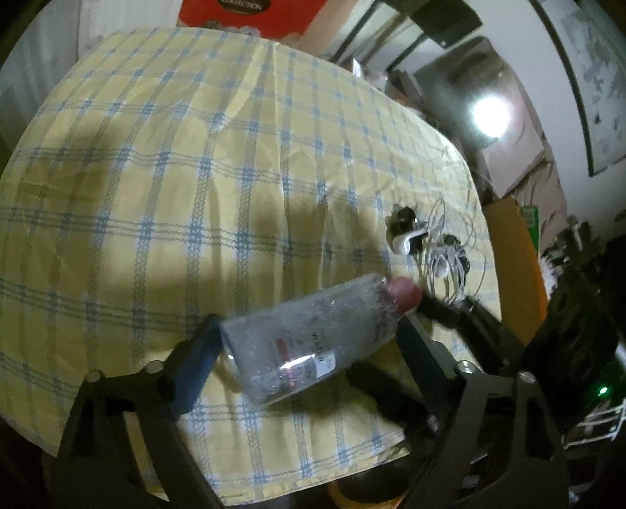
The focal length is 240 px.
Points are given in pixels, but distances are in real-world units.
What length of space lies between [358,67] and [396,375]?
72.4 centimetres

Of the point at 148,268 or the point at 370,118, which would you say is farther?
the point at 370,118

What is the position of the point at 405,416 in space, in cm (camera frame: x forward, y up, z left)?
(8.8, -7.7, -4.5)

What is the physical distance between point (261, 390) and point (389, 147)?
0.259 m

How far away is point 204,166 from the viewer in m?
0.137

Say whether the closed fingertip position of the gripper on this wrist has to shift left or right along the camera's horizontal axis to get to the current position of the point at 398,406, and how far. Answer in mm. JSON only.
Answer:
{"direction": "right", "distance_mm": 42}

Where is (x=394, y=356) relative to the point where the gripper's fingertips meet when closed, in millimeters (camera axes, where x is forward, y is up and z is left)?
(36, -46, -64)

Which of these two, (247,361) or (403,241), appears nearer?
(247,361)

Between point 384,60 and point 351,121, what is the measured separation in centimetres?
94.2

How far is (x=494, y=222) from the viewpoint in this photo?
14.05 inches

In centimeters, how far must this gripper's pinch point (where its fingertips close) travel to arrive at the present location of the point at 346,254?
5.8

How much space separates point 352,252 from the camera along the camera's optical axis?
174mm

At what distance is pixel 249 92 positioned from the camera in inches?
6.76

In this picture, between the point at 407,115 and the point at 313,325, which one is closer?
the point at 313,325

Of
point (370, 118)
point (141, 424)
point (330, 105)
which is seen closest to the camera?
point (141, 424)

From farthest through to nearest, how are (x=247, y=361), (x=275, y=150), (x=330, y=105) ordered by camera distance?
1. (x=330, y=105)
2. (x=275, y=150)
3. (x=247, y=361)

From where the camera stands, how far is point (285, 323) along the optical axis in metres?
0.103

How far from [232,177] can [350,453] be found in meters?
0.208

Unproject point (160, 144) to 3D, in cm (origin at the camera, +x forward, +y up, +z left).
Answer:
(12.5, 7.1, 9.9)

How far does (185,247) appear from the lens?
120mm

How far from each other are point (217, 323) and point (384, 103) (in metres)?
0.331

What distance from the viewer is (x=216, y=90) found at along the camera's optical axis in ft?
0.514

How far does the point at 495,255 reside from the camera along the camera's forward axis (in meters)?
0.350

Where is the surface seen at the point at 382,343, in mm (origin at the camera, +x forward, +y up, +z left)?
(124, -51, -40)

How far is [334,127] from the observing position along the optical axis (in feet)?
0.682

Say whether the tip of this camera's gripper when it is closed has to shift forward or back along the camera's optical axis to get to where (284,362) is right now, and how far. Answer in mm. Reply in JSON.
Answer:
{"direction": "back", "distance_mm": 36}

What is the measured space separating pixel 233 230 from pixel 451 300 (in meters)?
0.222
